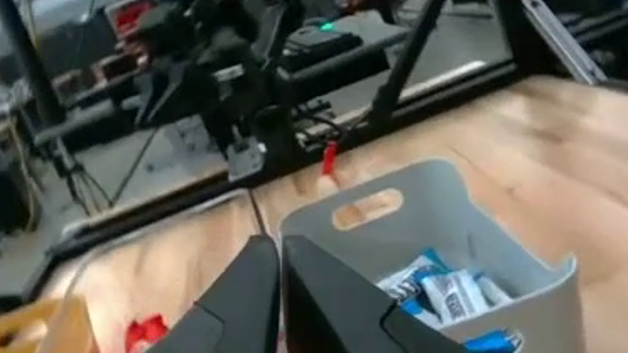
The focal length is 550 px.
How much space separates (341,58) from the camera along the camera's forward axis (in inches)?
42.68

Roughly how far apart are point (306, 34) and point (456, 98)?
0.600m

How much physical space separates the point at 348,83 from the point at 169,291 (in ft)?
2.155

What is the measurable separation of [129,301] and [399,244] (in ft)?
0.996

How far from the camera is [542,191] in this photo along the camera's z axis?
19.66 inches

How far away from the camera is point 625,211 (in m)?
0.436

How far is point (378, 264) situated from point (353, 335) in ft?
1.283

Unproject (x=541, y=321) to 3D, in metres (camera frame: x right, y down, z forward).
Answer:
(0.100, 0.065, 0.265)

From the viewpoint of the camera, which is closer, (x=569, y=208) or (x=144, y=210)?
(x=569, y=208)

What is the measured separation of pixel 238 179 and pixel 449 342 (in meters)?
0.706

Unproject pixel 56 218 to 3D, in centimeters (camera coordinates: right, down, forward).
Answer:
(-218.8, 36.3, 439.7)

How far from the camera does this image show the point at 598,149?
0.535 meters

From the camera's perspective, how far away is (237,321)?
69 millimetres

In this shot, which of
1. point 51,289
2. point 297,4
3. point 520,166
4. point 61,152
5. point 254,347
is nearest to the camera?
point 254,347

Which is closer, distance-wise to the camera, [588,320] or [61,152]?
[588,320]

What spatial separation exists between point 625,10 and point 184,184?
677mm

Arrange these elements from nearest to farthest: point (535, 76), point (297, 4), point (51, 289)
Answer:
point (51, 289) < point (535, 76) < point (297, 4)

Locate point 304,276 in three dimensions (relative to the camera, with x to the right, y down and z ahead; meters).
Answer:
(-0.002, 0.015, 0.086)

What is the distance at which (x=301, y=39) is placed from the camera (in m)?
1.246

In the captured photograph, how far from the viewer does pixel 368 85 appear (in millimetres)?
1113

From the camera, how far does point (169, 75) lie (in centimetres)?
57.1

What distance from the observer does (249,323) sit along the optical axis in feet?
0.227
